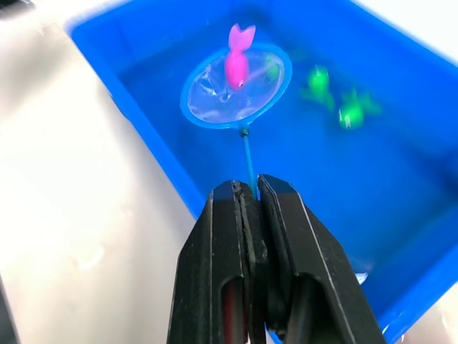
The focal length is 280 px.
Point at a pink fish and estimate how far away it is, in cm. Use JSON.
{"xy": [237, 64], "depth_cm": 18.8}
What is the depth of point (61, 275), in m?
0.217
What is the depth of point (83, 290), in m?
0.209
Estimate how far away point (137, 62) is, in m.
0.289
